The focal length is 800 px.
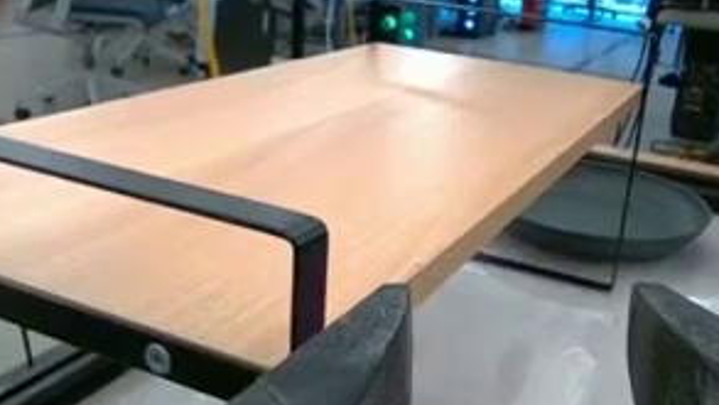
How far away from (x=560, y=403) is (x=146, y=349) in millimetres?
288

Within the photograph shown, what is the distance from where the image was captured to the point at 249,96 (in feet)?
1.340

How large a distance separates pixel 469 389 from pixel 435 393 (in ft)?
0.066

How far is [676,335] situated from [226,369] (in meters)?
0.122

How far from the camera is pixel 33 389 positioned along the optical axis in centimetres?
40.4

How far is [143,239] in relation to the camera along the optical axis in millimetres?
243

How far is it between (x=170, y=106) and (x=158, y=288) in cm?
18.6

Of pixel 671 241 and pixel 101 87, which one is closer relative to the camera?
pixel 671 241

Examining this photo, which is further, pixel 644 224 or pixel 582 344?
pixel 644 224

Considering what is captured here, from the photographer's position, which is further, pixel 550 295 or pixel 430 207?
pixel 550 295

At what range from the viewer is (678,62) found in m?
1.065

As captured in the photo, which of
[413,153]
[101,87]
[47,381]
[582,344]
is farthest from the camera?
[101,87]

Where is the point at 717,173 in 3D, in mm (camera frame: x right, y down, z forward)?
(371, -30, 785)

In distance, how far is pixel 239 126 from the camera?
362 mm

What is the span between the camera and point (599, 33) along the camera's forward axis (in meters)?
5.029

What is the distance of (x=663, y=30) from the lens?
1.065 m

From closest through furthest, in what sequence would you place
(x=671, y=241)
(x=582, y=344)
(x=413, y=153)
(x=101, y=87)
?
(x=413, y=153), (x=582, y=344), (x=671, y=241), (x=101, y=87)

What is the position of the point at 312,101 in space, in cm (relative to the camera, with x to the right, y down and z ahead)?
(-2.2, -5.2, 41.2)

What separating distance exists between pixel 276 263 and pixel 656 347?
0.150 meters

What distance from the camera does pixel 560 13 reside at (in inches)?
197.69

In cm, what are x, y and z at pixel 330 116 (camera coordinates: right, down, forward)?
(-1.3, -4.1, 38.4)

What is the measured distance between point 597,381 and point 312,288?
0.318 meters

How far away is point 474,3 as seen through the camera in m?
4.937
